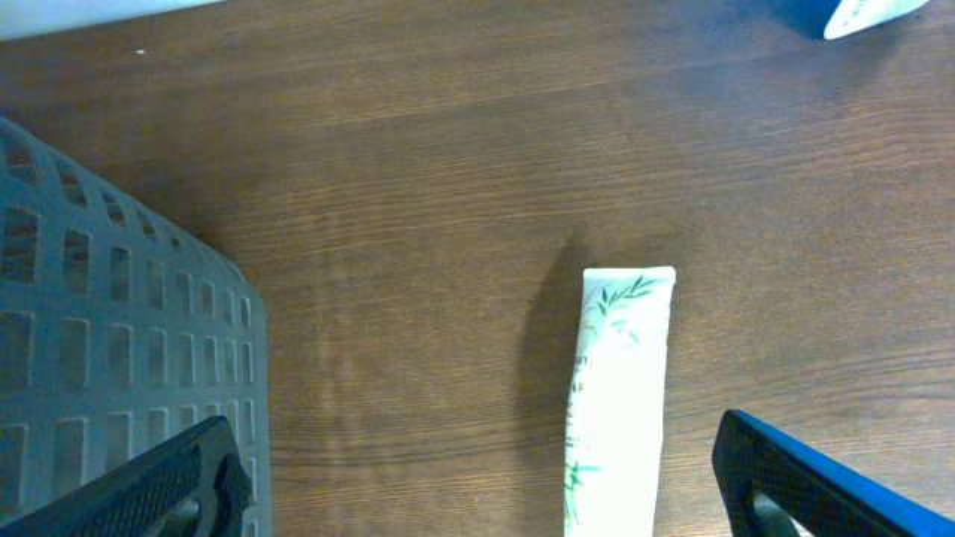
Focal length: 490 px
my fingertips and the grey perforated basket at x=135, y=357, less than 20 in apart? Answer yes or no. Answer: yes
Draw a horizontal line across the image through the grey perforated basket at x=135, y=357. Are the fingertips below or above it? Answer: below
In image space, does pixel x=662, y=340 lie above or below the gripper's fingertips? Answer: above
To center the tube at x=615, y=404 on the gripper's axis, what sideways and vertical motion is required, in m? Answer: 0.084 to the right, then 0.133 down
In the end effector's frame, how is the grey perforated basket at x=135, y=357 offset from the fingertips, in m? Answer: 0.152 to the left, then 0.056 down, then 0.102 forward
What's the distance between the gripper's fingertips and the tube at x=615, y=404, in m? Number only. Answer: 0.224
